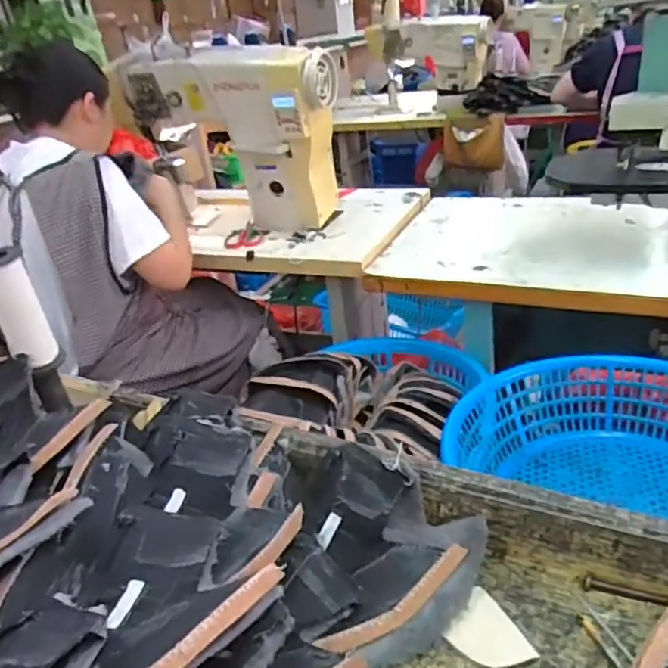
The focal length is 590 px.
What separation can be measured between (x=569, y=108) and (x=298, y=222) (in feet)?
5.17

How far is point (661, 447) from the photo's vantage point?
0.99 meters

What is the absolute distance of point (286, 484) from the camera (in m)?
0.63

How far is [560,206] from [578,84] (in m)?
1.03

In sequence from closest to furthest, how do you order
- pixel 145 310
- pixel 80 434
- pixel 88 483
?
pixel 88 483
pixel 80 434
pixel 145 310

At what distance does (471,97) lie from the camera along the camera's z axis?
260.5 centimetres

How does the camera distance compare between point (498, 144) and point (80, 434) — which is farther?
point (498, 144)

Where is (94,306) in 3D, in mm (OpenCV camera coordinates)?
(-492, -57, 1200)

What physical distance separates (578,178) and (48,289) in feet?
3.47

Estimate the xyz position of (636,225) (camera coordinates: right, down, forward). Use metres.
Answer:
(0.671, -0.242, 1.305)

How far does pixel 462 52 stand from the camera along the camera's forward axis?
2.58 metres

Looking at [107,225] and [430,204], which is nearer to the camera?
[107,225]

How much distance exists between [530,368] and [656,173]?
41.8cm

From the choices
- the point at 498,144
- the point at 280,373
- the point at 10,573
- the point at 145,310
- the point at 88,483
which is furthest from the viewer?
the point at 498,144

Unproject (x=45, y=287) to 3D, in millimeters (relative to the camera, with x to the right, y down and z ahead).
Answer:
(-578, -92, 1171)

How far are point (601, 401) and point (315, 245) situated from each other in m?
0.70

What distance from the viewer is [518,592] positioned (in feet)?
1.79

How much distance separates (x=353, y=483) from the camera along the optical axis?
600mm

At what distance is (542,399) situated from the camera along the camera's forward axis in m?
1.05

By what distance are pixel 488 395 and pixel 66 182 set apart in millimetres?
885

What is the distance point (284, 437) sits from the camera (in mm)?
664

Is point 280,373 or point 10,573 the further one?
point 280,373

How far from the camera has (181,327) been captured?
1395mm
